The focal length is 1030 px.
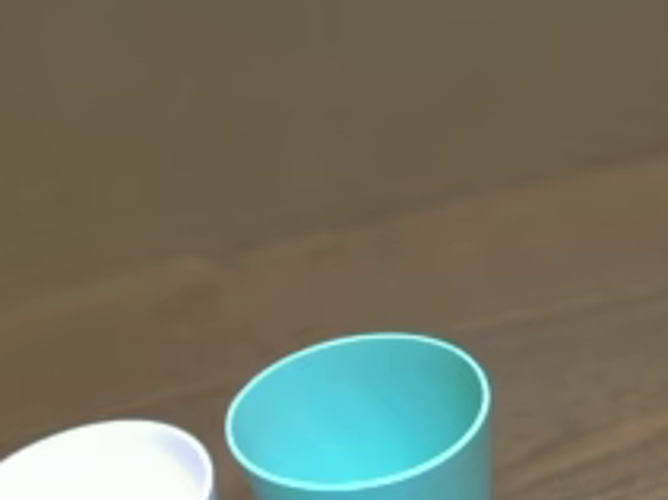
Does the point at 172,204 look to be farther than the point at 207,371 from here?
Yes

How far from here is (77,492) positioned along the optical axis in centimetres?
29.9

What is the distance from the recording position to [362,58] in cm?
58.0

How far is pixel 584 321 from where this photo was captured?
0.464 meters

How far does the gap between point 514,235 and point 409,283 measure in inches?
2.70

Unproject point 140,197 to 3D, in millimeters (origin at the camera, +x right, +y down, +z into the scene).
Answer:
(-111, -29, 602)

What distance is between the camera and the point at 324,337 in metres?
0.500

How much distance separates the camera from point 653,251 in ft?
1.675

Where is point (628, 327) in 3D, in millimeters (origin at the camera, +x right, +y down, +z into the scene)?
(131, 35, 454)

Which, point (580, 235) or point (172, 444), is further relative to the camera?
point (580, 235)

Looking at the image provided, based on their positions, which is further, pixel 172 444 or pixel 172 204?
pixel 172 204

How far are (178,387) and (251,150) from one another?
0.167 meters

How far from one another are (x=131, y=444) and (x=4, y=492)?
3.8cm

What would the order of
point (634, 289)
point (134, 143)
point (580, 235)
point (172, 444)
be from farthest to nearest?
point (134, 143) > point (580, 235) > point (634, 289) > point (172, 444)

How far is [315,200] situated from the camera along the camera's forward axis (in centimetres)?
61.2

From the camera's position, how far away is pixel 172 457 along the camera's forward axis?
0.290 metres

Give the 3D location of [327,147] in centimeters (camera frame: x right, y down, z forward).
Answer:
(-0.3, -5.8, 59.9)

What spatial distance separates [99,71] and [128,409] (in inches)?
7.77

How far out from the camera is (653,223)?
0.539 metres

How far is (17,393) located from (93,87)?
0.174 meters

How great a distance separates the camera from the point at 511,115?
1.974 feet

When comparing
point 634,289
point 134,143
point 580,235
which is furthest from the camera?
point 134,143
